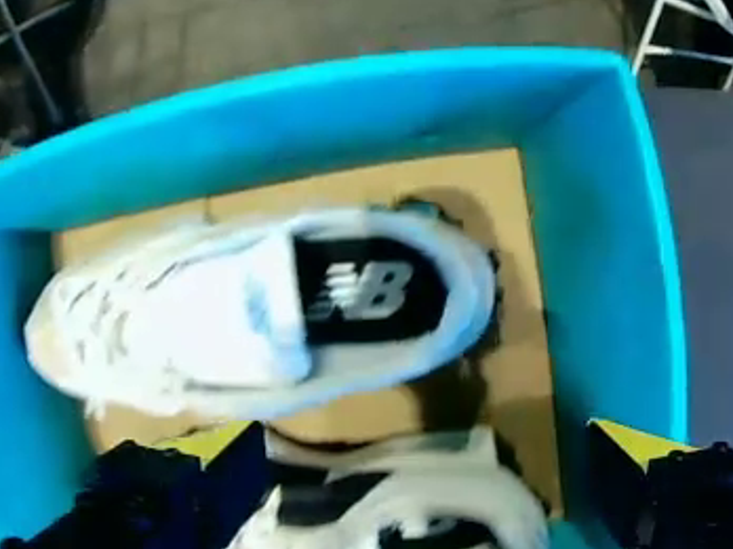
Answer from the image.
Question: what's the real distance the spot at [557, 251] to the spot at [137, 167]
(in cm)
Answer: 23.6 centimetres or so.

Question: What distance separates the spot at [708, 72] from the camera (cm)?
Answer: I'd say 104.1 centimetres.

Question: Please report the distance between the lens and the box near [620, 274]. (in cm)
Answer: Roughly 18.0 centimetres.

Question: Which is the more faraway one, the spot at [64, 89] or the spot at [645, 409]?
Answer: The spot at [64, 89] is the farther one.

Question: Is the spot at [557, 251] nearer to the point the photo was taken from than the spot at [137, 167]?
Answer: nope

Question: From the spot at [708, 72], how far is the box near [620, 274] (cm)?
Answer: It comes to 148.9 centimetres.

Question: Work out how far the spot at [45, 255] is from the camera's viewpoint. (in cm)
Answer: It's about 27.2 centimetres away.

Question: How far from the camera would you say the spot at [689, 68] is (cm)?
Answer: Close to 104.6 centimetres.

